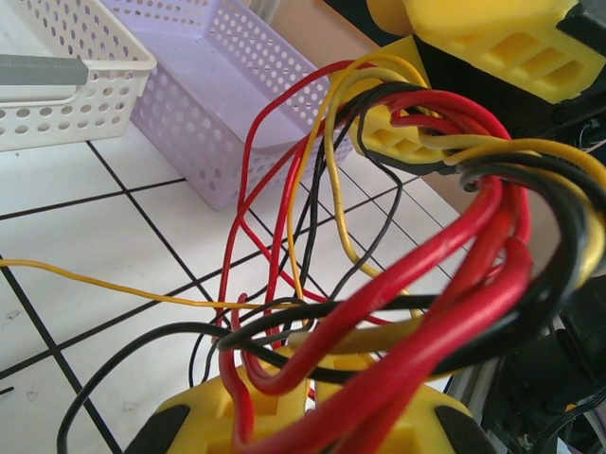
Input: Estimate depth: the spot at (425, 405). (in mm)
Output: 64 millimeters
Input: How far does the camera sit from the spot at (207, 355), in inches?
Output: 9.7 inches
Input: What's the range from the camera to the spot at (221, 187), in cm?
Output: 32.5 centimeters
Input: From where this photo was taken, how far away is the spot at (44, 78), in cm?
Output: 23.6 centimeters
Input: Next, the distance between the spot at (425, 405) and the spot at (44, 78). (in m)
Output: 0.283 meters
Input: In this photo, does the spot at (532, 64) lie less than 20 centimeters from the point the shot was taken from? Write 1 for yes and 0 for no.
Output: 1
